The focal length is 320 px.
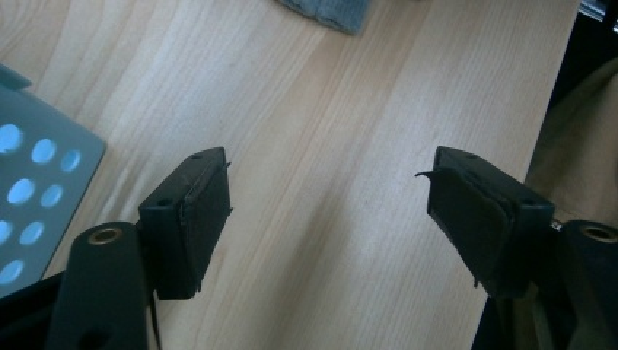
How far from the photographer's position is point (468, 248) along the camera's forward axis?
0.085 metres

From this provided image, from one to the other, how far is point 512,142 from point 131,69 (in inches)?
7.90

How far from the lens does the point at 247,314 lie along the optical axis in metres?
0.142

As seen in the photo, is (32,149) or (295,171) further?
(295,171)

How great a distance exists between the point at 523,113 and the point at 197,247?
0.181 meters

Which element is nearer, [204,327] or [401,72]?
[204,327]

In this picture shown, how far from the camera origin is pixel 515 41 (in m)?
0.180

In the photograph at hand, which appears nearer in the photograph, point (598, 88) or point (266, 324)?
point (266, 324)

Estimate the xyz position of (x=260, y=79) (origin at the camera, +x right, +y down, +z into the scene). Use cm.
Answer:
(-2.5, -4.9, 16.1)

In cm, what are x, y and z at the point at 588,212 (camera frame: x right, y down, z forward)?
(16.6, 2.2, 18.7)

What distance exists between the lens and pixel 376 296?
148mm

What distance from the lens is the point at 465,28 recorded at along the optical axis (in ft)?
0.585

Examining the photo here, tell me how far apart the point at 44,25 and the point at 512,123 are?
9.72 inches

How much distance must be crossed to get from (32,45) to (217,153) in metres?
0.132

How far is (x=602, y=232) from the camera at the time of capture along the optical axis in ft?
0.217

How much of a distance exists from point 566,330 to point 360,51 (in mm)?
147

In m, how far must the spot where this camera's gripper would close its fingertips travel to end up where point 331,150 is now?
0.052

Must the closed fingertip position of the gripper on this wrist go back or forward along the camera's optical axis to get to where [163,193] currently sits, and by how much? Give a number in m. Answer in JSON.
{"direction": "back", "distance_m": 0.032}

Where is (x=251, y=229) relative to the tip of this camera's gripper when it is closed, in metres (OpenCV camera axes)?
(-0.032, 0.030, 0.040)

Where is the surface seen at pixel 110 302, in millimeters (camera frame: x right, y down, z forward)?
(-34, 22, 53)

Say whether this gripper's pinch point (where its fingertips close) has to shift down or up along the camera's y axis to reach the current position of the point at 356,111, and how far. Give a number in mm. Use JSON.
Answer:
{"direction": "up", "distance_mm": 28}

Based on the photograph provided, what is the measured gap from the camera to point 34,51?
154 mm

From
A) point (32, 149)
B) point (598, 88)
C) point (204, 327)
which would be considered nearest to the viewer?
point (32, 149)

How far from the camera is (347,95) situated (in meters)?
0.164

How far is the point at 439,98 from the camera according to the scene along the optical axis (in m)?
0.169

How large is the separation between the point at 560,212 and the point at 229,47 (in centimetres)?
22.1

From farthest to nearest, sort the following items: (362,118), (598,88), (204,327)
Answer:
(598,88) → (362,118) → (204,327)
